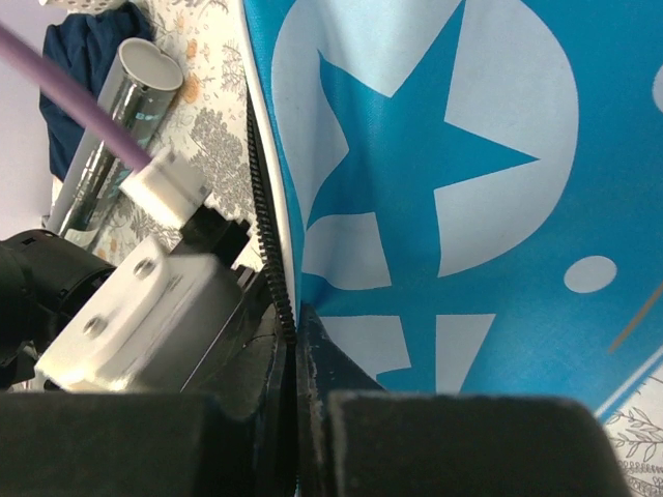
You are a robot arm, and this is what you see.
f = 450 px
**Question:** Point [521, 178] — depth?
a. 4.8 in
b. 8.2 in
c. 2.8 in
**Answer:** b

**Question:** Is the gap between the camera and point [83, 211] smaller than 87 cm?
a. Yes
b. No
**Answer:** a

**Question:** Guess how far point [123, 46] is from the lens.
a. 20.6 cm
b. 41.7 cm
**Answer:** b

